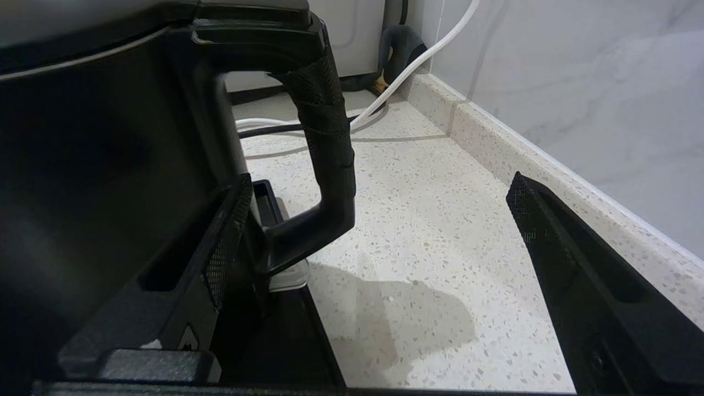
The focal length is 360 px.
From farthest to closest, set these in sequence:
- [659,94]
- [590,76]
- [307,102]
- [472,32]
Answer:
[472,32] → [590,76] → [659,94] → [307,102]

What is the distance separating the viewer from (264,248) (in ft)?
0.699

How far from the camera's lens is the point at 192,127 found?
5.46 inches

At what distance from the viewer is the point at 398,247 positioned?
30.0 centimetres

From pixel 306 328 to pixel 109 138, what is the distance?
16.3cm

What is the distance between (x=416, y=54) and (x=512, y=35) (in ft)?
0.464

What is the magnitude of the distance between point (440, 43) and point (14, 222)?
1.213ft

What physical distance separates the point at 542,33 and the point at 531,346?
0.257 meters

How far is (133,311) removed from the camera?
0.068 meters

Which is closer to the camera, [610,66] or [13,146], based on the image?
[13,146]

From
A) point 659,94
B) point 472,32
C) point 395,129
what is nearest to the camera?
point 659,94

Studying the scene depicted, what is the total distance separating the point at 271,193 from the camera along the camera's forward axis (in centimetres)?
30.9

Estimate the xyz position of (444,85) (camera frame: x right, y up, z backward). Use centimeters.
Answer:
(11.1, 14.2, -43.9)

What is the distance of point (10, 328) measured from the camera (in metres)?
0.131

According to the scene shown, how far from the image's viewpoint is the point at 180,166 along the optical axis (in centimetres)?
14.1

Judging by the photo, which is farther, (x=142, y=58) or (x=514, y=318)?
(x=514, y=318)

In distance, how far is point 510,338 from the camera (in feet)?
0.794

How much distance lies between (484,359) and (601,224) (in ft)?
0.491

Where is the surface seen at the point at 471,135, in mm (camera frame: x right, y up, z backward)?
(133, 73, -400)

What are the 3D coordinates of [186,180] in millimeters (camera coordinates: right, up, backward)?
(-70, 8, -146)

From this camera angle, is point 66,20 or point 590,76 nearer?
point 66,20

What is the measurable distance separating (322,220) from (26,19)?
0.149 metres

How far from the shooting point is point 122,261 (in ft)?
0.461
